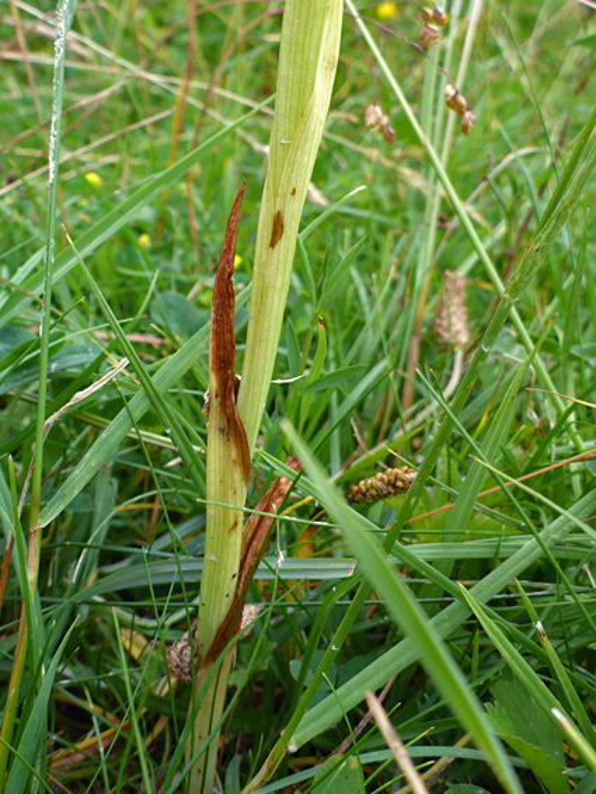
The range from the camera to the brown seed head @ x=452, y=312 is 0.226 meters.
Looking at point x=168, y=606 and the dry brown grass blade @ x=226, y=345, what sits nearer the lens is the dry brown grass blade @ x=226, y=345.
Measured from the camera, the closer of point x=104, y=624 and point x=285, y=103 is point x=285, y=103.
